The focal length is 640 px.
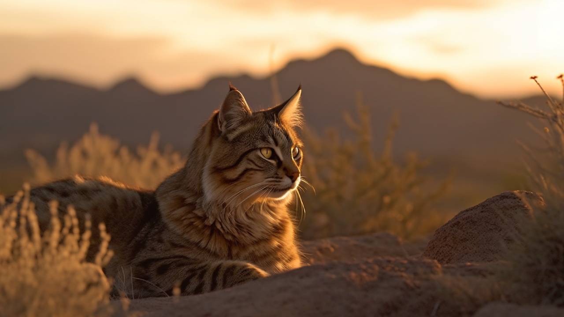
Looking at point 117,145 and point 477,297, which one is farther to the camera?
point 117,145

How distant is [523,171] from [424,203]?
26.7ft

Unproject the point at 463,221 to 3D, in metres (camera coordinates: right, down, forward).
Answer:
(1.71, 0.59, 6.02)

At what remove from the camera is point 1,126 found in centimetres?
7456

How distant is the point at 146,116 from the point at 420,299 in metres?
74.6

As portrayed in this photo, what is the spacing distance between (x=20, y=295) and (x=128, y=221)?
2451mm

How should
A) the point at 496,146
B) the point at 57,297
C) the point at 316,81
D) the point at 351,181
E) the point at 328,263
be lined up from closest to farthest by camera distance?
1. the point at 57,297
2. the point at 328,263
3. the point at 351,181
4. the point at 496,146
5. the point at 316,81

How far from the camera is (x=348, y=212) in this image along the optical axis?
11758 millimetres

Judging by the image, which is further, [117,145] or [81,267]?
[117,145]

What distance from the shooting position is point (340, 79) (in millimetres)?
65875

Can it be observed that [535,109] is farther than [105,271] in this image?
No

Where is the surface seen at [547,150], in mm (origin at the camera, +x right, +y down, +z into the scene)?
(1766, -54, 4242)

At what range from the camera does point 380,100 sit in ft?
208

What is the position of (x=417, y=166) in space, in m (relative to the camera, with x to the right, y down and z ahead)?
(2.55, 0.15, 12.00)

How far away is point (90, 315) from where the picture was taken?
3639 millimetres

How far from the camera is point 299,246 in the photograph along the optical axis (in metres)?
7.83

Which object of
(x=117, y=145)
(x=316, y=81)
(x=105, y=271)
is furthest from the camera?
(x=316, y=81)

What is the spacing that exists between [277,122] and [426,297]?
2693mm

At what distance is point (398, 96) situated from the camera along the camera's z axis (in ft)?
213

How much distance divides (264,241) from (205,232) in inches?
22.4

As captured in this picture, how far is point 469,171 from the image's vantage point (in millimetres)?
49031

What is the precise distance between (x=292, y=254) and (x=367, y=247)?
7.41 ft

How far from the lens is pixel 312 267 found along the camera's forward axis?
13.9 feet
